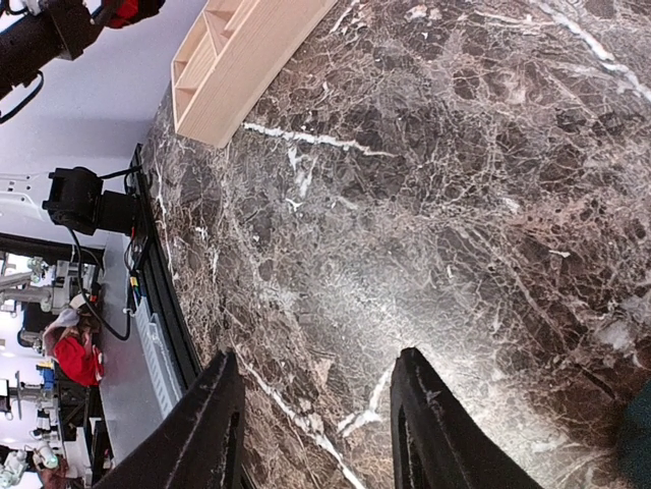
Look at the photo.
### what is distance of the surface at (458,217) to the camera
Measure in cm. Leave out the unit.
14.8

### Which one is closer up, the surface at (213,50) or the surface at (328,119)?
surface at (328,119)

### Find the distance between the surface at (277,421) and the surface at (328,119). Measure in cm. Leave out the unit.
20.5

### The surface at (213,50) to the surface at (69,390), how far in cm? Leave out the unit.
313.9

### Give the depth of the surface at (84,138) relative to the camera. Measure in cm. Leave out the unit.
57.3

